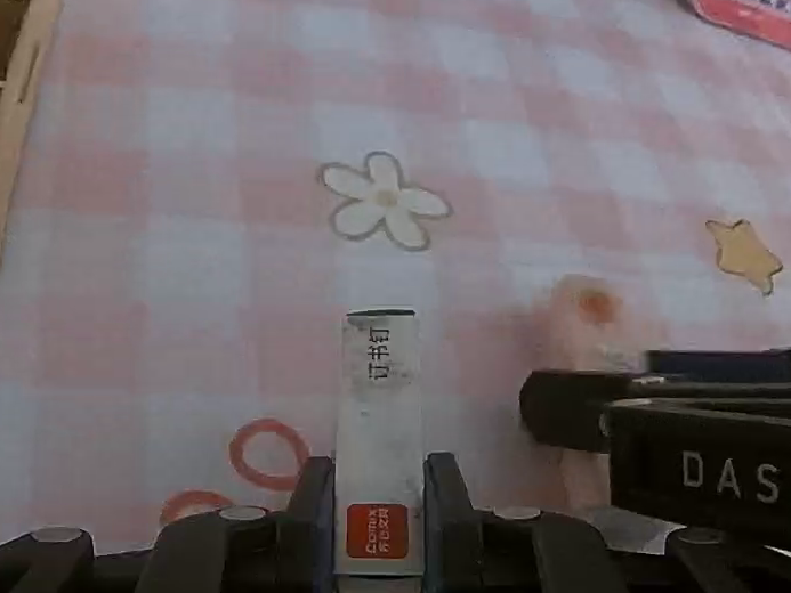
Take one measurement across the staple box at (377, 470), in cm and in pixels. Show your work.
True span ≈ 1.3 cm
Edge pixels: (336, 470), (421, 470)
Apparent span = 421 - 336 = 85 px
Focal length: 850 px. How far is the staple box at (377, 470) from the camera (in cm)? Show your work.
Distance = focal length · true span / apparent span = 850 · 1.3 / 85 = 13.0 cm
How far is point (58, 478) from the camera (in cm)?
16.9
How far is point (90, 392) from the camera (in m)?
0.18
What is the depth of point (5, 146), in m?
0.18
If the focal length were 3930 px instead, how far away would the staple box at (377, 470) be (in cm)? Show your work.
Distance = focal length · true span / apparent span = 3930 · 1.3 / 85 = 60.1 cm
